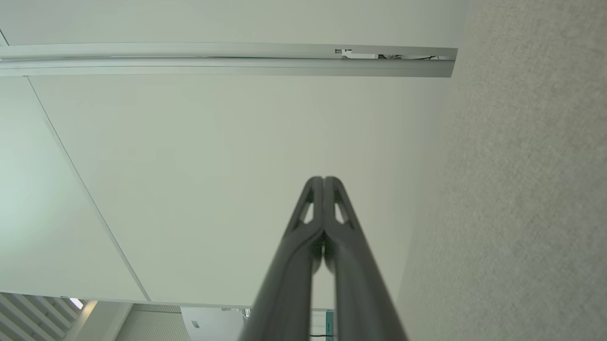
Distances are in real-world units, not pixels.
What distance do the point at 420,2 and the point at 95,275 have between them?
1.489m

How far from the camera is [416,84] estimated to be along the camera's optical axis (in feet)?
2.121

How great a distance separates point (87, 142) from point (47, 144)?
5.15 inches

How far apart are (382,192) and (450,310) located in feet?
1.798

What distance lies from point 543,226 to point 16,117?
1.140 metres

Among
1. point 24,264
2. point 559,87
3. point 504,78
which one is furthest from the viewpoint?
point 24,264

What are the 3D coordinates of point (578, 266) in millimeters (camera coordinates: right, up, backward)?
(148, -52, -142)

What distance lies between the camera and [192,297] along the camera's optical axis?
126.8 cm

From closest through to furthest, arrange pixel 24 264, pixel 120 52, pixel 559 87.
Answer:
pixel 559 87
pixel 120 52
pixel 24 264

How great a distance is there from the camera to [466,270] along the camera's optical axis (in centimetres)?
26.9

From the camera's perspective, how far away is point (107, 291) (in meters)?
1.303

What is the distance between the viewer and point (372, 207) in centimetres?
88.0

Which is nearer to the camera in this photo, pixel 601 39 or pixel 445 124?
pixel 601 39

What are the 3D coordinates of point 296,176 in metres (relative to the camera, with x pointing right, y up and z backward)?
(-0.019, -0.015, -0.835)

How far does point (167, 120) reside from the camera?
0.773 m

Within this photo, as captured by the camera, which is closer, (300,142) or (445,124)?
(445,124)

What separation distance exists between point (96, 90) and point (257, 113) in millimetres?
397

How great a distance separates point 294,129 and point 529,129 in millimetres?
595

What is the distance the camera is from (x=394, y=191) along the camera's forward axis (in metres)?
0.833

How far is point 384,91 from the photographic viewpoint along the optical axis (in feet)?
2.181

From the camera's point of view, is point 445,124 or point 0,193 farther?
point 0,193

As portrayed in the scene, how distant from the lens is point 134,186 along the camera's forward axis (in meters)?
0.920

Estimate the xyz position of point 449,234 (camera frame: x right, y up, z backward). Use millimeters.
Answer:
(165, -72, -317)
